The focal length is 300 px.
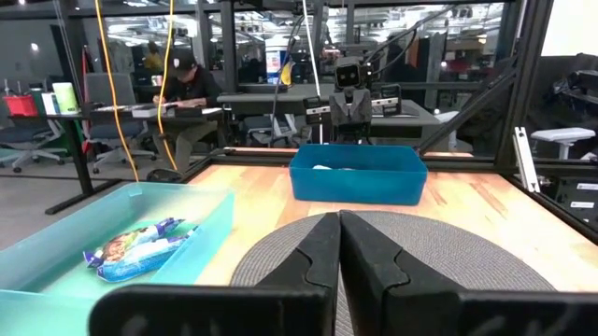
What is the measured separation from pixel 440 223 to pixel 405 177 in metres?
0.10

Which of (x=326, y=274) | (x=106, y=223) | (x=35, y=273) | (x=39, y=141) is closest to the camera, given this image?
(x=326, y=274)

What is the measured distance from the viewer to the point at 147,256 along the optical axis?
0.38m

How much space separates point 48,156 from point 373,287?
5.24 m

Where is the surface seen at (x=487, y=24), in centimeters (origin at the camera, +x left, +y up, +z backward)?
(-203.8, 160.7, -328.5)

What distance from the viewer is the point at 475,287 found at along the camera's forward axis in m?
0.34

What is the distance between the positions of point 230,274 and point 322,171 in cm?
25.6

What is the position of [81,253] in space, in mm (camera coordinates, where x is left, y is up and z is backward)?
(300, -113, -408)

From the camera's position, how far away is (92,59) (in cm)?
363.9

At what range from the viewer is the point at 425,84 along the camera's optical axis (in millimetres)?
3597

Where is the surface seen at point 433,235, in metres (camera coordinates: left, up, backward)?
(-0.198, -0.098, -0.454)

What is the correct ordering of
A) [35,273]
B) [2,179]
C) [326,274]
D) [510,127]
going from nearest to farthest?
[326,274] < [35,273] < [510,127] < [2,179]

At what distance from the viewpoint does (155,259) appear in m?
0.39

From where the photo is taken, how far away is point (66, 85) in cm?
231.4

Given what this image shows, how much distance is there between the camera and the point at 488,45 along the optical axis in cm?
334.0

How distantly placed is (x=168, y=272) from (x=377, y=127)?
0.87 m

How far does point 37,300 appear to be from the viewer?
258 millimetres

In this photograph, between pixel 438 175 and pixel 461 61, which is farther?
pixel 461 61

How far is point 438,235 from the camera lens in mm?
453

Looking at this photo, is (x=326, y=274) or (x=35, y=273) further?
(x=35, y=273)

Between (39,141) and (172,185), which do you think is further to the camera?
(39,141)

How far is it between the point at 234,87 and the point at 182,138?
1397 millimetres

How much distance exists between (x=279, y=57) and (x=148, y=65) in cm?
293.2
